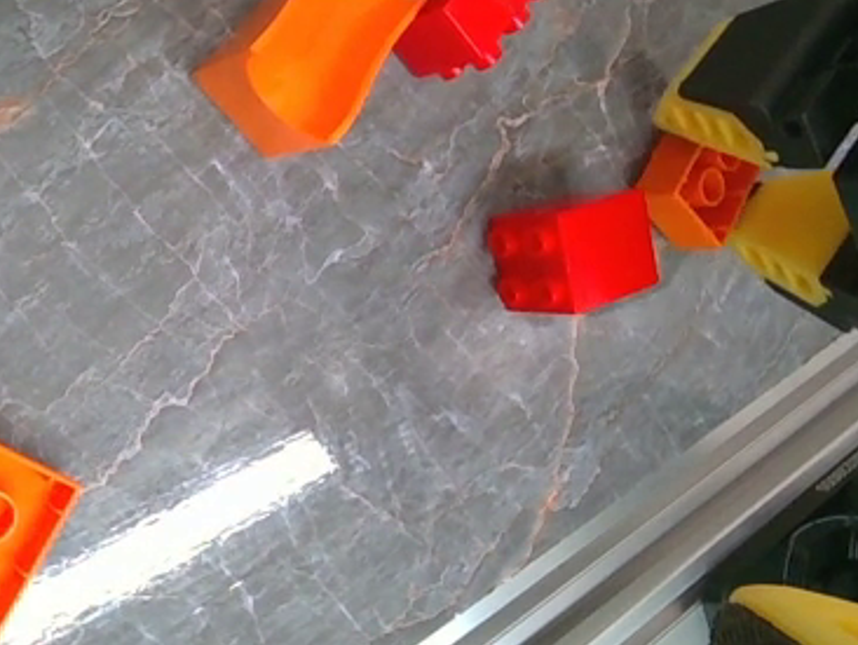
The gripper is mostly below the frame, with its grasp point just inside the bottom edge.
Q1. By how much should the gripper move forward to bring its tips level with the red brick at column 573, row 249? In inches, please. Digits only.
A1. 7.2

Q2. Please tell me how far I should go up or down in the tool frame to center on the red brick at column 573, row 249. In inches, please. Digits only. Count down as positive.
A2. 1.5

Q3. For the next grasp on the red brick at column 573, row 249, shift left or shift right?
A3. right

